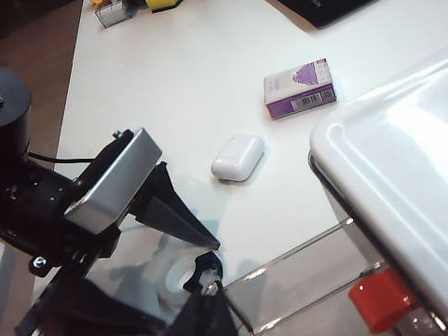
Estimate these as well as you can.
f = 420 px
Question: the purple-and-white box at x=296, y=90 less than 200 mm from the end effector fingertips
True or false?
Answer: false

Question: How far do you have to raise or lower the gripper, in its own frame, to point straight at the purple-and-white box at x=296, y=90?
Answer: 107 mm down

